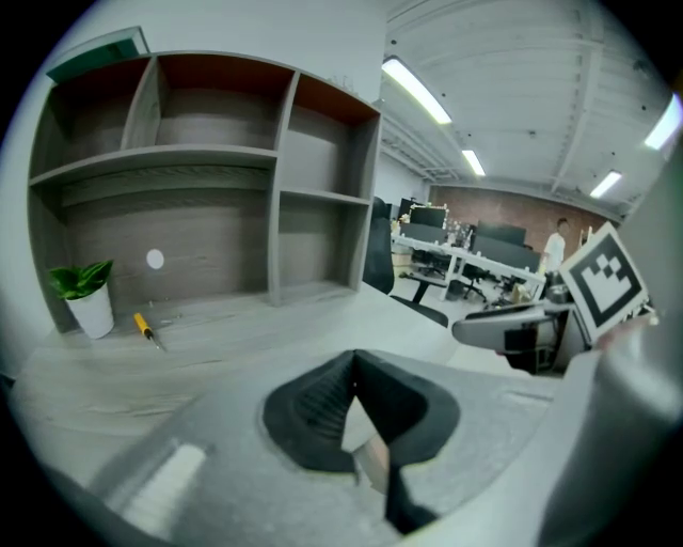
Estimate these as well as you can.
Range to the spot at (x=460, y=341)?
15.1 cm
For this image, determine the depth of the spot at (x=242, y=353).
22.3 cm
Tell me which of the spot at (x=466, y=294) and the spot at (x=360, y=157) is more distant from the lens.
the spot at (x=466, y=294)
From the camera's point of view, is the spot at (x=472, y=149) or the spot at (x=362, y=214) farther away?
the spot at (x=472, y=149)
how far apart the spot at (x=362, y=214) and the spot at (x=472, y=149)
383.9 cm
